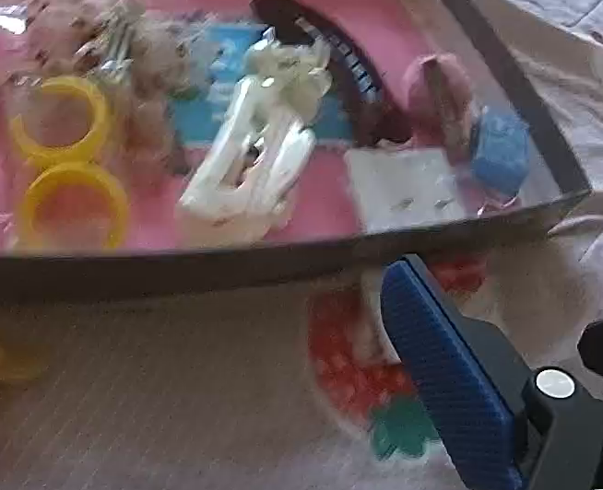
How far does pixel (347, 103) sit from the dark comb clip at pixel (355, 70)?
about 0.7 inches
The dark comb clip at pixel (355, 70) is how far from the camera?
about 10.4 inches
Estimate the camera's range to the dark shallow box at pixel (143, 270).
about 6.8 inches
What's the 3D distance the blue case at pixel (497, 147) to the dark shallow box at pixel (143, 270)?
about 7.4 inches
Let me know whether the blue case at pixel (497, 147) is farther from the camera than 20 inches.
nope
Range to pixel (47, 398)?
about 6.4 inches
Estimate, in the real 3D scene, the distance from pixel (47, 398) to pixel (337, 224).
about 5.4 inches
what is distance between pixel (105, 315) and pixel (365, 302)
about 3.9 inches
